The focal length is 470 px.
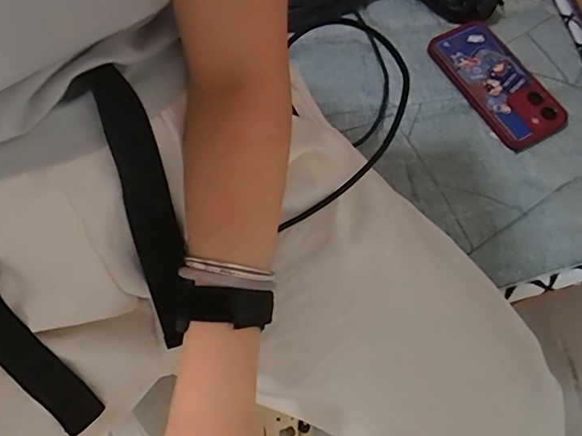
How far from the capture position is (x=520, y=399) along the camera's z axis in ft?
1.222

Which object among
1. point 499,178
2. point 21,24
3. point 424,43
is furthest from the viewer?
point 424,43

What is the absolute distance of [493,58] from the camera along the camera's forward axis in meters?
0.523

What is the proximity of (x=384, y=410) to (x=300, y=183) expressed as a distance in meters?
0.190

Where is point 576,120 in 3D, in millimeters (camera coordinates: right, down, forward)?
(317, -108, 505)

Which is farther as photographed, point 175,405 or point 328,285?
point 328,285

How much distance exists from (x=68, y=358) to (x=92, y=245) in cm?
10.9

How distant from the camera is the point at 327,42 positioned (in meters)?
0.556

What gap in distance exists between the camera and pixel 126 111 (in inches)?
11.51

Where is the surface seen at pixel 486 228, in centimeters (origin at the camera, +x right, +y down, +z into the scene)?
(19.9, 1.1, 46.9)

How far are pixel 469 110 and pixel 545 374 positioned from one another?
28.0 cm

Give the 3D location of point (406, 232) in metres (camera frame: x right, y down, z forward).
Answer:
(0.097, 0.012, 0.389)

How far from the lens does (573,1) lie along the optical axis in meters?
0.545

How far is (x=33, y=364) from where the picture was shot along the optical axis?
0.346 m

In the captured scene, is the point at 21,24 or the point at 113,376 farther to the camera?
the point at 113,376

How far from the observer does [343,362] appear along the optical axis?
0.362 metres

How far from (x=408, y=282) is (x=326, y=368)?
0.305 feet

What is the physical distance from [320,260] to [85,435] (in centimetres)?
23.8

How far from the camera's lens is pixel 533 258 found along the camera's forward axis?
0.454 meters

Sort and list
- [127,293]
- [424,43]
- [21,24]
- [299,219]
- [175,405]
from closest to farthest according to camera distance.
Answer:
1. [21,24]
2. [175,405]
3. [127,293]
4. [299,219]
5. [424,43]

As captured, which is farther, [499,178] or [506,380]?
[499,178]

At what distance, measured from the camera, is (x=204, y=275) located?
0.916ft

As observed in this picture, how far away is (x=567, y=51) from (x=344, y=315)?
43.8 centimetres
